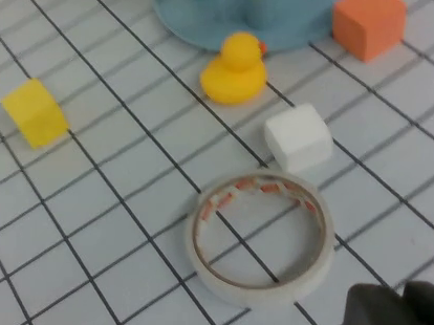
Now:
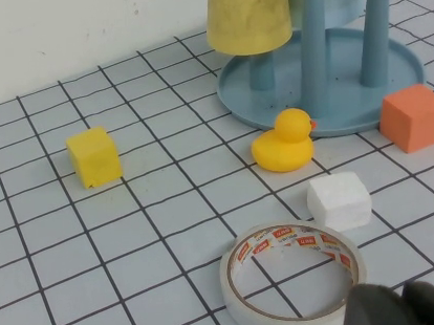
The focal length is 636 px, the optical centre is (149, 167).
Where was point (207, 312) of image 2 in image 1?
[178, 282]
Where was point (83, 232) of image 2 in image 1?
[39, 202]
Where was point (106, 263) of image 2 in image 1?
[68, 237]
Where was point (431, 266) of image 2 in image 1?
[397, 200]
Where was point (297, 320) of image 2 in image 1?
[270, 286]
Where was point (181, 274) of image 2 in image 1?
[147, 240]
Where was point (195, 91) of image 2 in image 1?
[132, 7]
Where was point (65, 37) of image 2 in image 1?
out of view
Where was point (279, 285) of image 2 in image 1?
[247, 241]
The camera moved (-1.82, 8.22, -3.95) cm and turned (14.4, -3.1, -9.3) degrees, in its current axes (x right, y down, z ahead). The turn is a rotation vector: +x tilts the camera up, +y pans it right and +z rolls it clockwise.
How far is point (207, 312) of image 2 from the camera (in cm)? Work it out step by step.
Same point in image 1: (178, 282)
Lens distortion: small
Without the rotation = (178, 282) rotated by (-14.4, 3.1, 9.3) degrees = (182, 465)
Parallax in y = 465 - 312 = 153 px
Pixels from centre = 465 - 167 = 298 px
Depth = (focal length * move down - pixels from centre * move ahead) / parallax = (636 * 8.22 - 298 * (-3.95)) / 153 = (5227.92 - (-1177.1)) / 153 = 6405.02 / 153 = 41.9 cm
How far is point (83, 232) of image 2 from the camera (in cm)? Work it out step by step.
Same point in image 1: (39, 202)
Lens distortion: small
Without the rotation = (39, 202) rotated by (-14.4, 3.1, 9.3) degrees = (53, 350)
Parallax in y = 350 - 232 = 118 px
Pixels from centre = 350 - 167 = 183 px
Depth = (focal length * move down - pixels from centre * move ahead) / parallax = (636 * 8.22 - 183 * (-3.95)) / 118 = (5227.92 - (-722.85)) / 118 = 5950.77 / 118 = 50.4 cm
